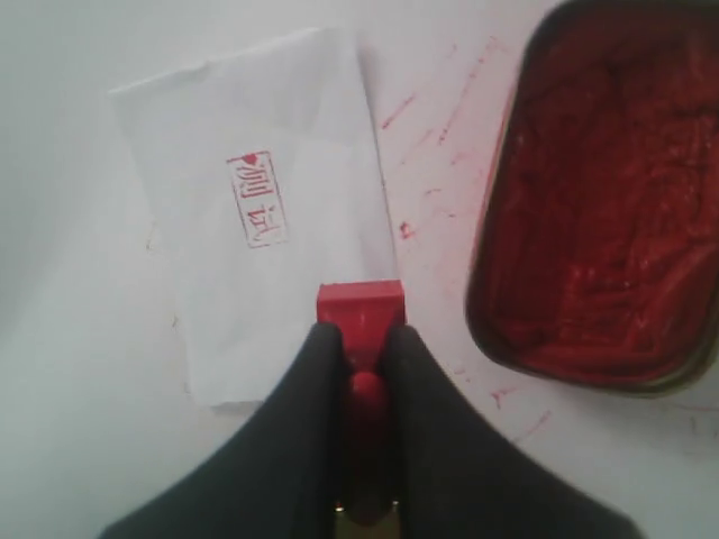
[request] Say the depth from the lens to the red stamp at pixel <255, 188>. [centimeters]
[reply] Looks like 23.1 centimeters.
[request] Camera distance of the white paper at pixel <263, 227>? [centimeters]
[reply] Maybe 23.4 centimeters.
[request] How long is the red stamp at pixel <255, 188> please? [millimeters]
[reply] I make the red stamp at pixel <255, 188> about 39 millimeters.
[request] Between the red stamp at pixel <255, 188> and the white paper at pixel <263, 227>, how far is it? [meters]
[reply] Looks like 0.017 meters.
